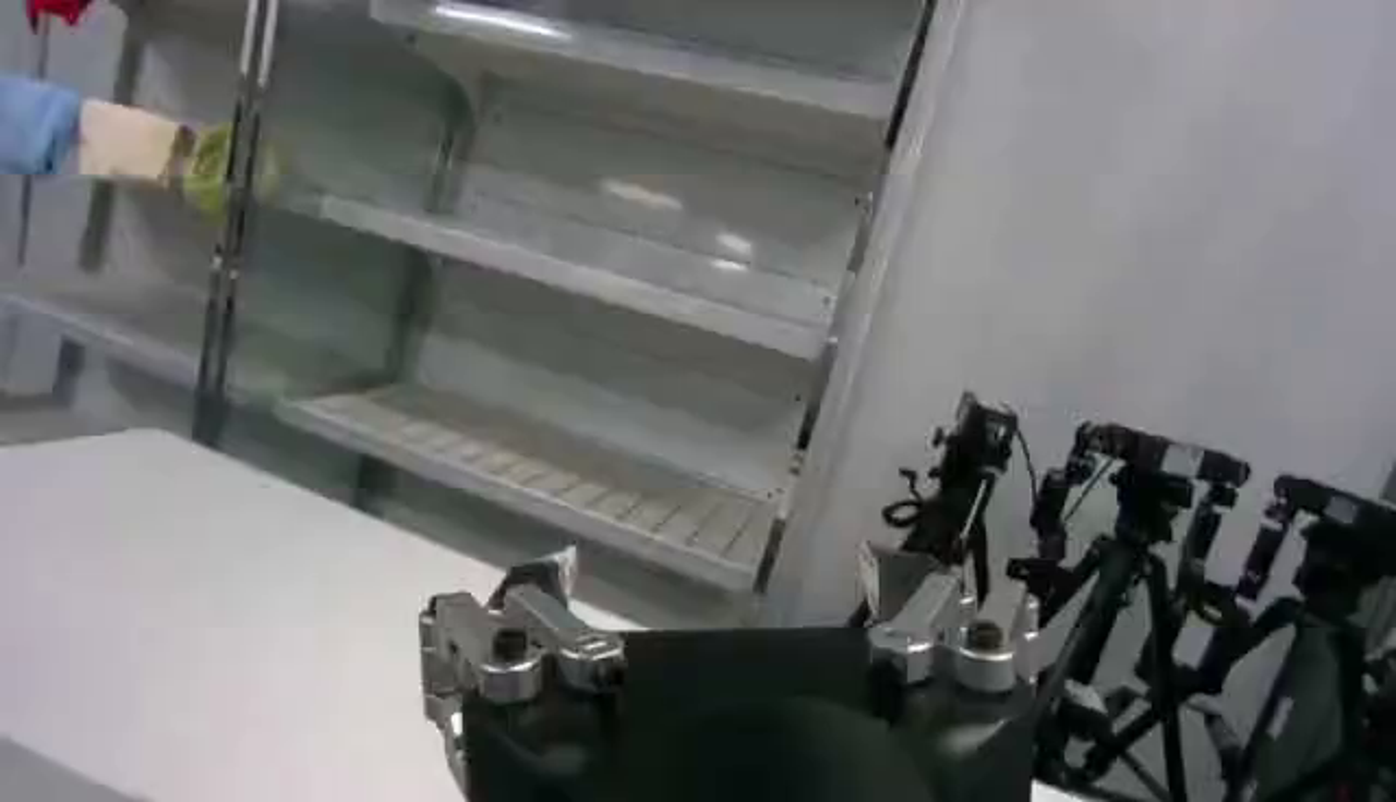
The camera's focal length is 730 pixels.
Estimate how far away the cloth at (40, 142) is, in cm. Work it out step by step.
Actual size ≈ 17.5 cm
Endpoints: (40, 83), (40, 175)
Apparent size = 175 - 83 = 92 px
Depth = focal length × actual size / apparent size = 730 × 17.5 / 92 = 138.9 cm
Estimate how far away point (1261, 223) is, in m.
1.358
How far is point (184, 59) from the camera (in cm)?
173.7
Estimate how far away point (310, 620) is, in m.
0.587
